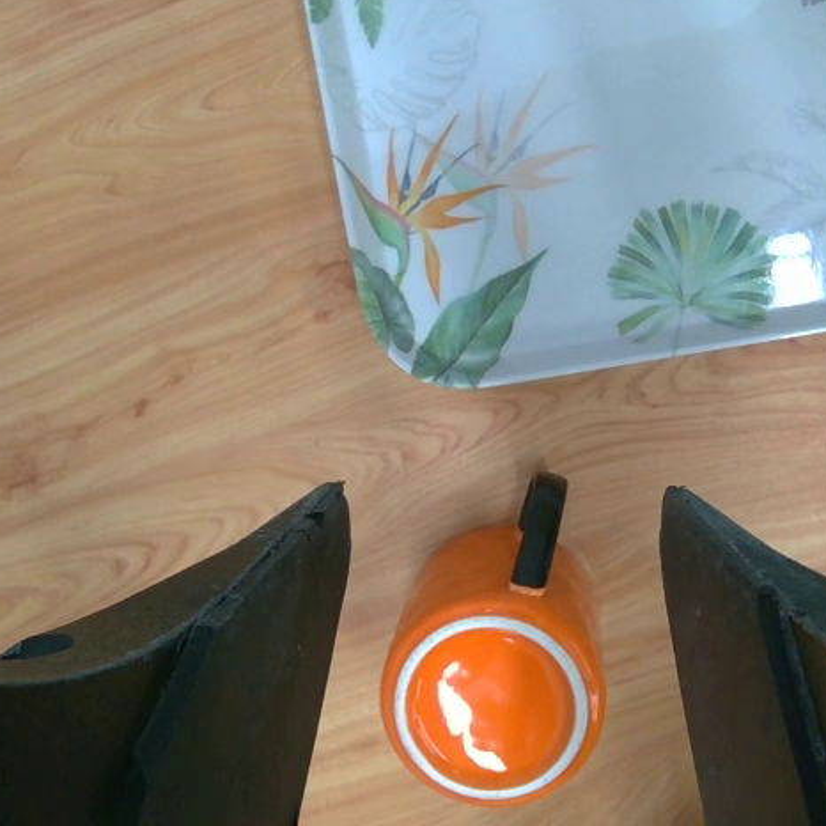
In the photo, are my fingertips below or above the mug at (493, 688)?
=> Above.
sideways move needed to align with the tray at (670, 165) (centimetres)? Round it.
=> Right: 7 centimetres.
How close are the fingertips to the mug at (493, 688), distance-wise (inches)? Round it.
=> 6 inches.
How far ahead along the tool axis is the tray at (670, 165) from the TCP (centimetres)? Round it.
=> 21 centimetres.
